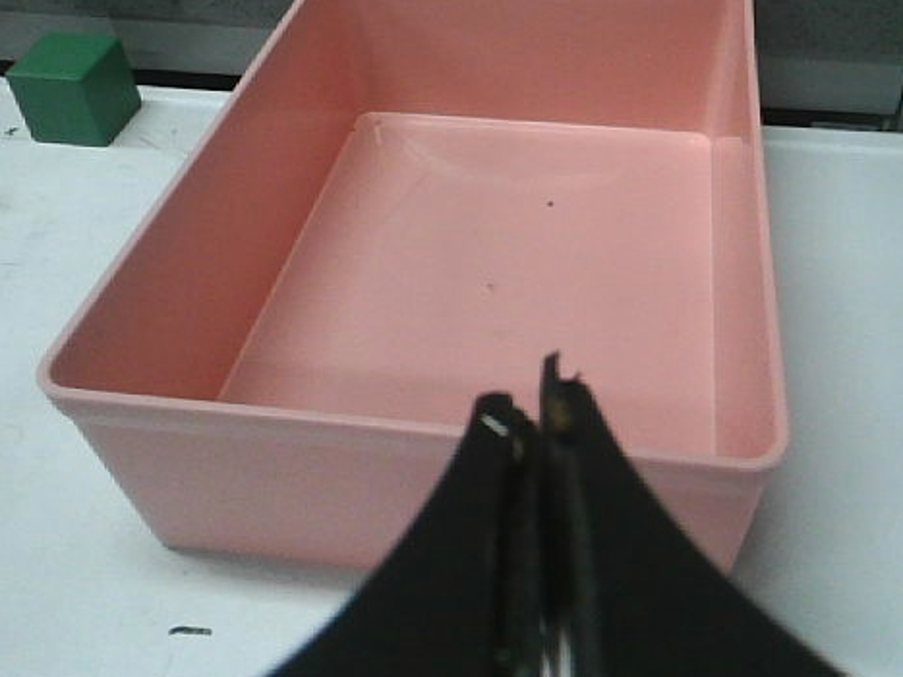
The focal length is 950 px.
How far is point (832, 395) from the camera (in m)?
0.427
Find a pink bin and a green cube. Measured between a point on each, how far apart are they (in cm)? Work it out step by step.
Pink bin: pixel (470, 171), depth ≈ 55.2 cm
Green cube: pixel (74, 89), depth ≈ 55.8 cm
Gap in the image plane ≈ 23.5 cm
Depth gap = 55.8 - 55.2 = 0.6 cm
Straight-line distance = √(gap in the image plane² + depth gap²) = √(23.5² + 0.6²) = 23.5 cm
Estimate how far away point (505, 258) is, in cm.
49.6
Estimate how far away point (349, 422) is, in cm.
29.5
